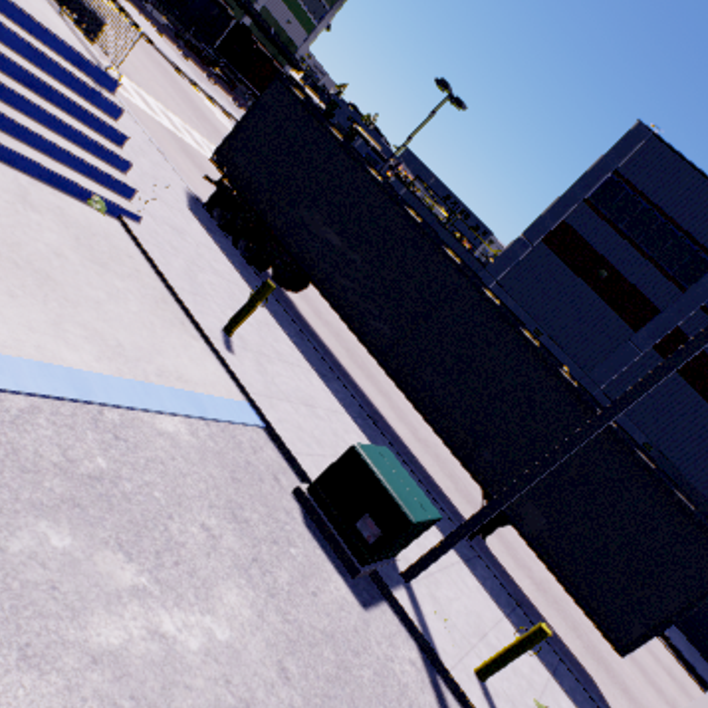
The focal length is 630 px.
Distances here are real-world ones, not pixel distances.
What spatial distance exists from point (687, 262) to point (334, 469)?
29269 mm

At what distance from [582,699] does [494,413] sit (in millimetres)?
5682

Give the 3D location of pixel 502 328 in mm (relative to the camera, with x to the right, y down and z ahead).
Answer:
(3075, -447, 13581)

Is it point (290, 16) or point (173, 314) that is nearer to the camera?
point (173, 314)

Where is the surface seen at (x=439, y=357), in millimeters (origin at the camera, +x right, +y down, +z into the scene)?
(1831, 170, 14024)

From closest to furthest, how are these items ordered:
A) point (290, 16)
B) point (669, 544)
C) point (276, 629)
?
1. point (276, 629)
2. point (669, 544)
3. point (290, 16)

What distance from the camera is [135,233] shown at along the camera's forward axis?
1157 cm

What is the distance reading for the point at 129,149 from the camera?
628 inches

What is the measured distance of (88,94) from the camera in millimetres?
12061

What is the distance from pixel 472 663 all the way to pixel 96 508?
5973 mm

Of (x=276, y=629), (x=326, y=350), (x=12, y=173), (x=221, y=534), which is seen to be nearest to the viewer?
(x=276, y=629)

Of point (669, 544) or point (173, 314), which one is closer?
point (173, 314)

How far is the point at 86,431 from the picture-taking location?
620cm

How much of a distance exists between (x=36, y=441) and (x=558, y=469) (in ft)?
32.8

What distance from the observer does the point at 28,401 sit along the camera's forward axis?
5.87 meters

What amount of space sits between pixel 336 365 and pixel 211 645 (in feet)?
39.2

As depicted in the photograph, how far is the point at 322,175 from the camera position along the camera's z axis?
1609cm

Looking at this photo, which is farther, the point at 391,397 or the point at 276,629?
the point at 391,397

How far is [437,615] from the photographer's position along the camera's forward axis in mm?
8938

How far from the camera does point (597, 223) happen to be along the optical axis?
112ft

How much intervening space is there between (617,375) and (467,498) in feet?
60.5

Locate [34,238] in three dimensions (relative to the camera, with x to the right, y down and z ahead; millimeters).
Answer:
(-4229, -1466, 8517)

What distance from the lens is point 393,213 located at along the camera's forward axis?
15.1 metres
